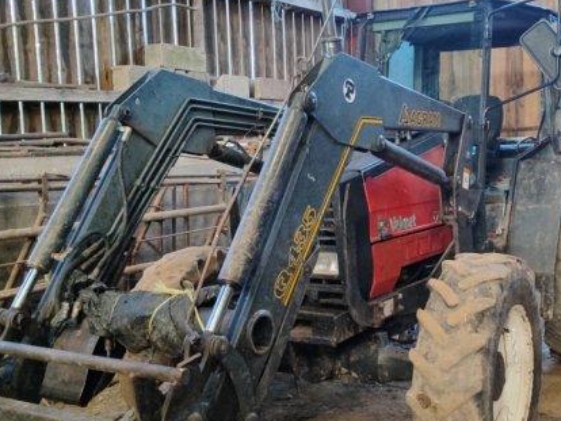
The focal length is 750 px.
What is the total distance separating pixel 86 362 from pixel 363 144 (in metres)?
1.50

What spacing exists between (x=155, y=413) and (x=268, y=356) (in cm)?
60

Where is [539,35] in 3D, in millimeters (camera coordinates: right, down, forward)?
(1656, -1116, 4727)

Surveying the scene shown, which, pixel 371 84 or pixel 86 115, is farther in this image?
pixel 86 115

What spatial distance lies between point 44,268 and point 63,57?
370 centimetres

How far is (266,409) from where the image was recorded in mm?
4635

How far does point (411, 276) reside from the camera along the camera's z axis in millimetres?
4357

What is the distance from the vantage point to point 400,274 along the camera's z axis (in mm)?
4198

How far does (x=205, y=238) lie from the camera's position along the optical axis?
6889 millimetres

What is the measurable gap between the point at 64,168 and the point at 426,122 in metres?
2.93

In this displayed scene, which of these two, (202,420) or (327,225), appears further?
(327,225)

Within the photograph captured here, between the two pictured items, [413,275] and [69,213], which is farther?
[413,275]

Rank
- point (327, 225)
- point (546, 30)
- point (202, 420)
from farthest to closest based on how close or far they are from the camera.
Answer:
point (546, 30), point (327, 225), point (202, 420)

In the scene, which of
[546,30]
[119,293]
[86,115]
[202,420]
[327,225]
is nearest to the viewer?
[202,420]

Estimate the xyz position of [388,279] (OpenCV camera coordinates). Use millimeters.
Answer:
(586, 376, 4049)

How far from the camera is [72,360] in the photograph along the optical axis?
265cm

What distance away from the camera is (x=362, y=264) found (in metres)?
3.85

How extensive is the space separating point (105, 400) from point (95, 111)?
103 inches

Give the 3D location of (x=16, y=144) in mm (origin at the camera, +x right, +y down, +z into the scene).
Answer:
(-1875, -470, 5631)

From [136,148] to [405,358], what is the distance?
1.63 metres

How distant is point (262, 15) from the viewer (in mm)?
8406

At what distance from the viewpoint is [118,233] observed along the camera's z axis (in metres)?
3.45

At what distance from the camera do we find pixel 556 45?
4726 mm
